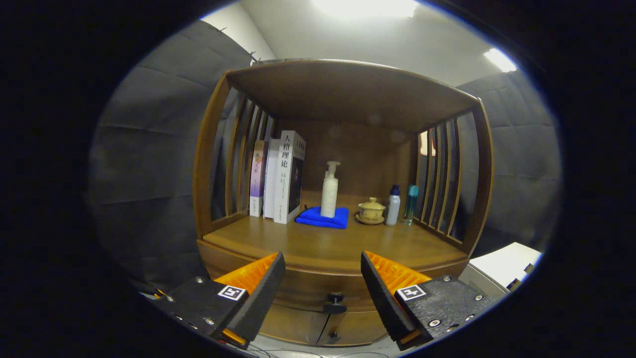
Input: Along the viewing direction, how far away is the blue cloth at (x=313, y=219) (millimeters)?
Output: The depth is 420 millimeters.
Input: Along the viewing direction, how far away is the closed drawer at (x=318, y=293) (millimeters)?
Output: The depth is 212 millimeters.
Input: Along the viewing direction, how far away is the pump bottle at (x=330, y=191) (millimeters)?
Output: The depth is 453 millimeters.
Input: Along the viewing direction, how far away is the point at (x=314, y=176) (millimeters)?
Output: The depth is 562 millimeters.
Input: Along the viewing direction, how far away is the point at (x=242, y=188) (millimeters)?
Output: The depth is 393 millimeters.
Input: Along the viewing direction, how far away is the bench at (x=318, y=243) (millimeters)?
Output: The depth is 306 millimeters.
